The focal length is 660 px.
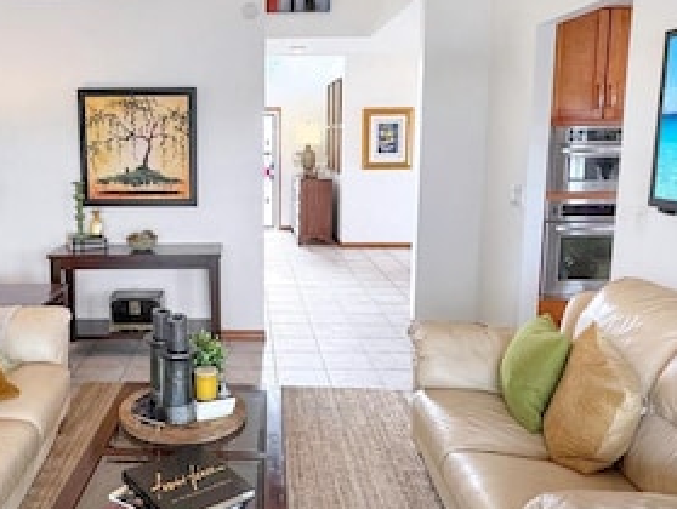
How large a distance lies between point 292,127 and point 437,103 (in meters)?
5.82

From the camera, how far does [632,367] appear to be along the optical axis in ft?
7.93

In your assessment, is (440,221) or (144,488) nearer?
(144,488)

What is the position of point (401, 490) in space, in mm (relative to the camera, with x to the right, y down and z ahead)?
(227, 975, 2898)

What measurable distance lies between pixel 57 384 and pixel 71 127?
2.25 meters

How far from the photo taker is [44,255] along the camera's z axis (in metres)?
4.37

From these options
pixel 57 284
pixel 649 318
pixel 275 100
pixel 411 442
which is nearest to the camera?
pixel 649 318

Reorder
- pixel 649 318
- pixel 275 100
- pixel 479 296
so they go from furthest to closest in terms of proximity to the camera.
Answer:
pixel 275 100 > pixel 479 296 > pixel 649 318

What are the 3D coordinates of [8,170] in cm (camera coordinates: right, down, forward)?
(-232, -59, 426)

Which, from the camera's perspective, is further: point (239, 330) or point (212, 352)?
point (239, 330)

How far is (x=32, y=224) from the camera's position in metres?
4.34

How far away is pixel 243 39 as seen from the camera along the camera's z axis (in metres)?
4.35

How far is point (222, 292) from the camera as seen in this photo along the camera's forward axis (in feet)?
15.3

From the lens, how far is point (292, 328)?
522 cm

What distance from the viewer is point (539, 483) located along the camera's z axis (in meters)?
2.20

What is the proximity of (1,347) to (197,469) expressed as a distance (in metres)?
1.41

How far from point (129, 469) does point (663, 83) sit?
256 centimetres

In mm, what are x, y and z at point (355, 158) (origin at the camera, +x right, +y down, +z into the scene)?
(137, -1230, 8500)

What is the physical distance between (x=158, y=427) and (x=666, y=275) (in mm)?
2158

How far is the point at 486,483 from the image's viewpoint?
2.19 m

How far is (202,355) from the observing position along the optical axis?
7.86 feet

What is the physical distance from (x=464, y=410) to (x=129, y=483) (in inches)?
53.1

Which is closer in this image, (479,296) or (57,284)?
(57,284)
